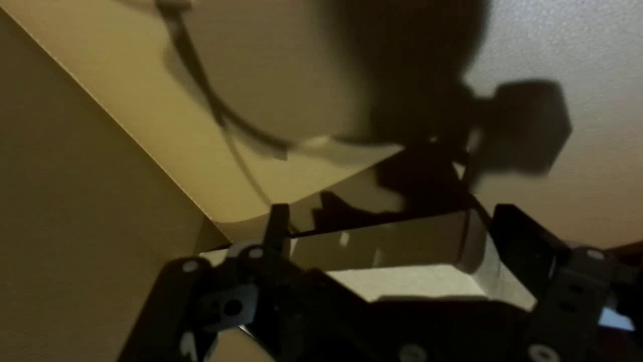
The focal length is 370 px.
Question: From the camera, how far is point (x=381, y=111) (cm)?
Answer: 19.5 centimeters

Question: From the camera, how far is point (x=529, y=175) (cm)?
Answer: 19.1 centimeters

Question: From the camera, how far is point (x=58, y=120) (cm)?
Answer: 24.9 centimeters

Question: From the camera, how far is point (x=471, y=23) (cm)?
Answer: 15.9 centimeters

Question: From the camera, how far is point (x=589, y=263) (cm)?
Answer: 11.0 centimeters

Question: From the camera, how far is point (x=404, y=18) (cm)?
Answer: 16.6 centimeters

